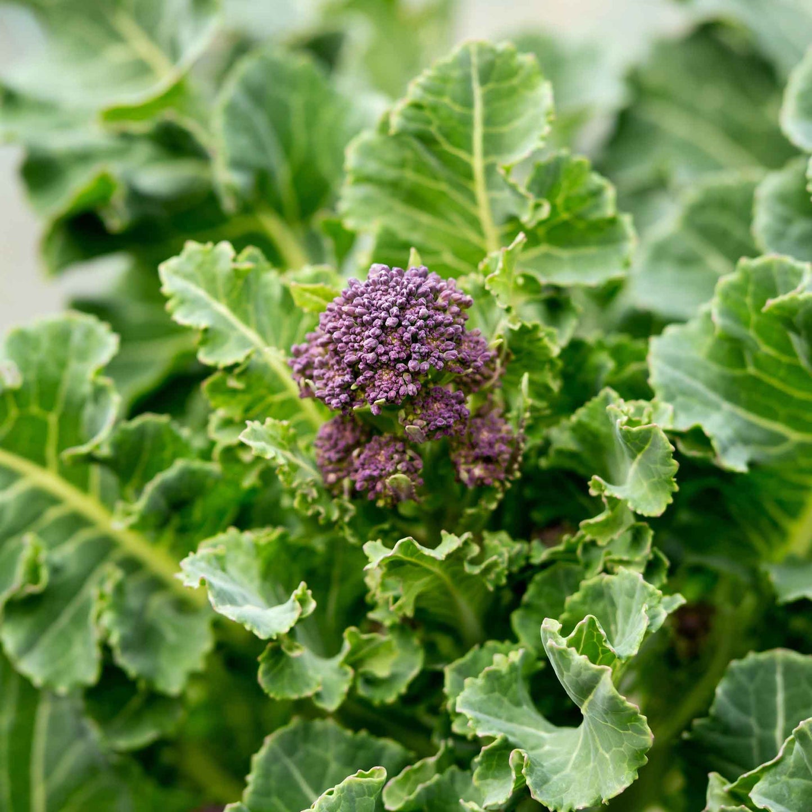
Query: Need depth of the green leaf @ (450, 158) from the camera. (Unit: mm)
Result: 528
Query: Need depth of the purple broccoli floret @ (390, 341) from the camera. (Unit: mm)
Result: 450
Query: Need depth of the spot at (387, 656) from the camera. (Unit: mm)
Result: 500
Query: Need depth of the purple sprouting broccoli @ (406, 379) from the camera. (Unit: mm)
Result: 449
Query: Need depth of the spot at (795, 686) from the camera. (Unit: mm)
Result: 501
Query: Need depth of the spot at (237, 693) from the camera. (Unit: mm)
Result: 607
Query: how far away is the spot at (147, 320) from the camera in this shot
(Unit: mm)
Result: 679
